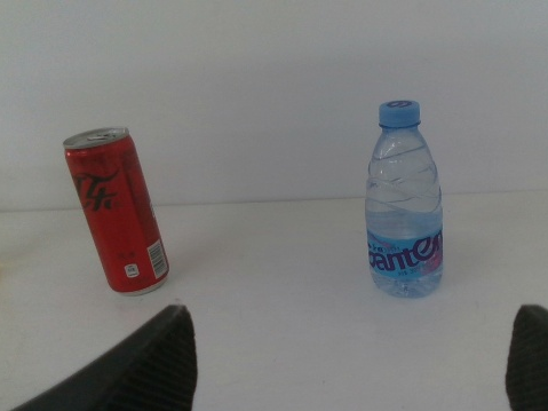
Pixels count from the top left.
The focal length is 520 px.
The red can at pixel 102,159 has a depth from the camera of 423 mm.
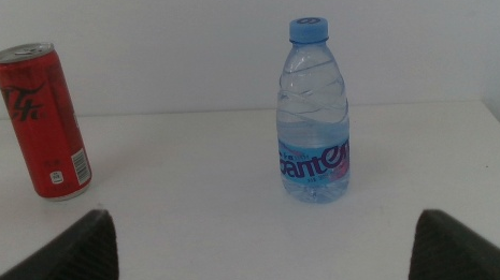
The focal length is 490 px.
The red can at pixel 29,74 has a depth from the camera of 424 mm.
